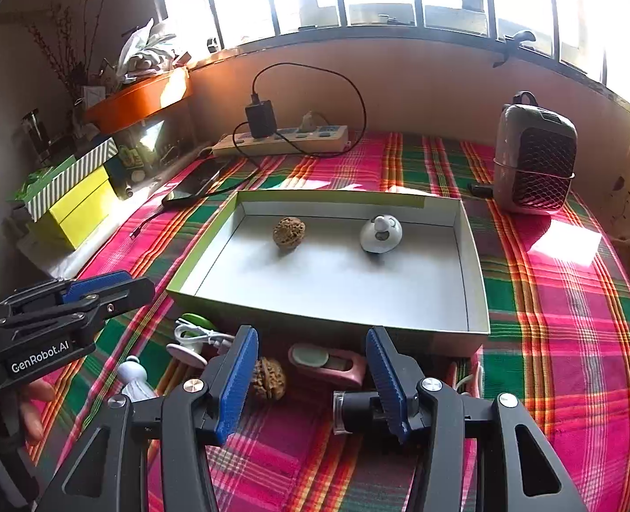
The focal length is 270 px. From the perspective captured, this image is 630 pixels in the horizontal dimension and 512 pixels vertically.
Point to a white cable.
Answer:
(199, 335)

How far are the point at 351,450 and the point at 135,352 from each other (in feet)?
0.655

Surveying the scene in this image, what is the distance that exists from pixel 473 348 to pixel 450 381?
0.089 feet

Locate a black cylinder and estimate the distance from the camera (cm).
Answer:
(355, 412), 13.2 cm

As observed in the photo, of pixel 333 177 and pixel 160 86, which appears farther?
pixel 160 86

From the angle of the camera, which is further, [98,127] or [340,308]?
[98,127]

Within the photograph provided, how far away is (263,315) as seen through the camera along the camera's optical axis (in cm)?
17.8

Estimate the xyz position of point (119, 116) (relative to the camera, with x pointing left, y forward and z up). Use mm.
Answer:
(391, 388, 288)

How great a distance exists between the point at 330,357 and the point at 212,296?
128 millimetres

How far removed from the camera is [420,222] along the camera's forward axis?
26.4cm

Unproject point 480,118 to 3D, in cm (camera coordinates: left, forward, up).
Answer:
(-31.6, 39.6, 26.3)

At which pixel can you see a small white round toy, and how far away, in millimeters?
(381,233), 236 millimeters

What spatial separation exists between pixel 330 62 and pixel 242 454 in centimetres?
58.2

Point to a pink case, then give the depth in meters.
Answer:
[329, 362], 0.159 meters

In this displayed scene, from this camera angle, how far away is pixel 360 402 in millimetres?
136

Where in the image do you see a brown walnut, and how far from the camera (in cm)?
(288, 232), 24.7 cm

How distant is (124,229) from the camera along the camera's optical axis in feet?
1.164

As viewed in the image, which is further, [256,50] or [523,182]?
[256,50]

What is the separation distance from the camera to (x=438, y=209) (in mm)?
248

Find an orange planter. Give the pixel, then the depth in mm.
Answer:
(135,101), 379 mm

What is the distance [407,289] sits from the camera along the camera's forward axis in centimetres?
21.3

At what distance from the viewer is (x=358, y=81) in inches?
17.18

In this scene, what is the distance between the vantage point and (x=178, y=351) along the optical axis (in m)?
0.166
